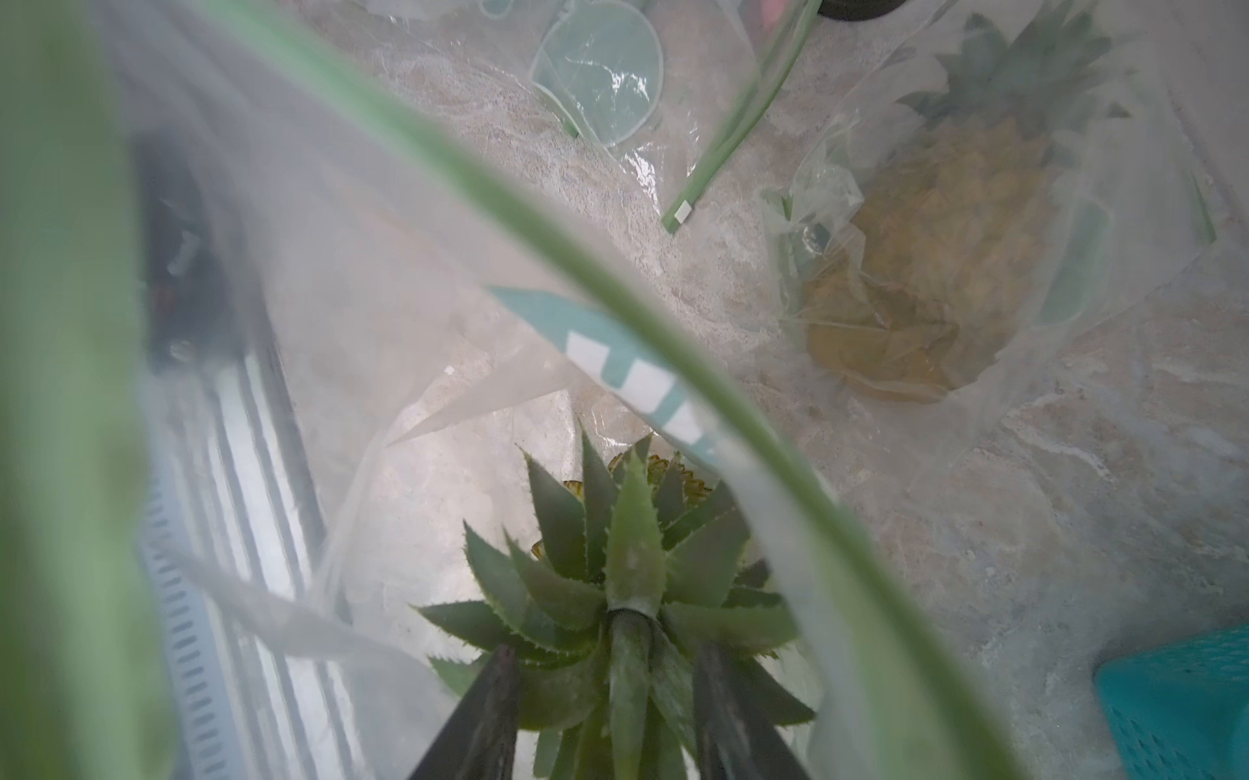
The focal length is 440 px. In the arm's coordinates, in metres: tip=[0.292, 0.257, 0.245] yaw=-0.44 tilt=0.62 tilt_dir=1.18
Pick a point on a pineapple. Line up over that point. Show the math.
Pineapple: at (913, 320)
Where the gripper would land: (609, 649)
Offset right in the image ~ 0.151 m
Offset up in the image ~ 0.114 m
Image right, in the arm's axes = (cos(yaw), sin(yaw)) = (cos(-0.44), sin(-0.44)) = (0.905, -0.426)
Image up, in the arm's axes = (-sin(yaw), cos(yaw)) = (0.426, 0.905)
Move = offset right * image right + offset up * image up = 0.151 * (0.905, -0.426) + 0.114 * (0.426, 0.905) = (0.185, 0.039) m
Goal = tip + move = (0.292, 0.257) + (0.185, 0.039) = (0.477, 0.296) m
Distance to move = sqrt(0.185**2 + 0.039**2) = 0.189 m
Lined up already (within 0.02 m)? 0.189 >= 0.02, so no
